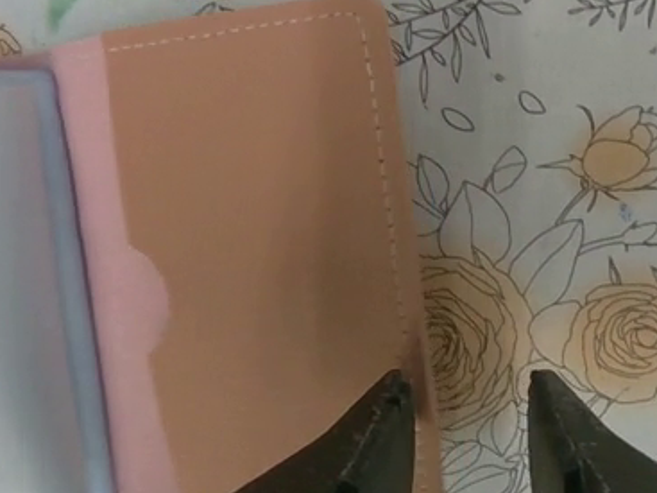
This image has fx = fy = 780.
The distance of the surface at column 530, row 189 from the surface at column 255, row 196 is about 57 mm.
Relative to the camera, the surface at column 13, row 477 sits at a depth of 177 mm.
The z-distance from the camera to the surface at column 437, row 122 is 162 mm.
